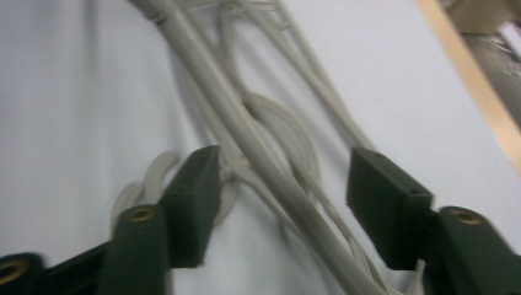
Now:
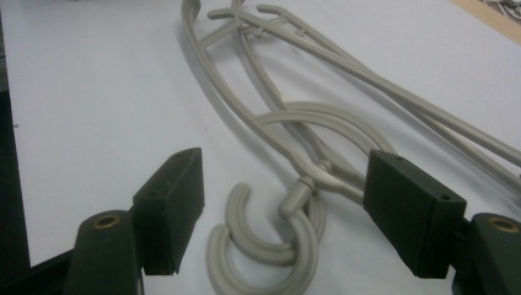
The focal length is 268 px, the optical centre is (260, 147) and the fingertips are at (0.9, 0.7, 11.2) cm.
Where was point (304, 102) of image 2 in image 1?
[259, 96]
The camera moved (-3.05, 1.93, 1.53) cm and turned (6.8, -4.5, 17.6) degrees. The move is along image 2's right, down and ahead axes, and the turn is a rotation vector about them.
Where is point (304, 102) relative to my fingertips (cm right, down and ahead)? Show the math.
In image 1: (259, 96)
Lens distortion: small
Corrected for the turn = (259, 96) rotated by (-6.8, 4.5, -17.6) degrees = (269, 127)
Shift in x = 269 − 304 = -35 px
Pixels from centre = 269 − 260 = 9 px
Depth = (focal length × move right − pixels from centre × move ahead) / shift = (268 × (-3.05) − 9 × 1.53) / (-35) = (-817.4 − 13.77) / (-35) = -831.17 / (-35) = 23.7 cm
Right of the camera = (x − centre x) × depth / focal length = (304 − 260) × 23.7 / 268 = 3.9 cm
Down from the camera = (y − centre y) × depth / focal length = (102 − 147) × 23.7 / 268 = -4.0 cm
Offset = (right, down, depth) − fingertips = (3.9, -4.0, 23.7) − (0.9, 0.7, 11.2) = (3.0, -4.7, 12.5) cm
Between the fingers? no
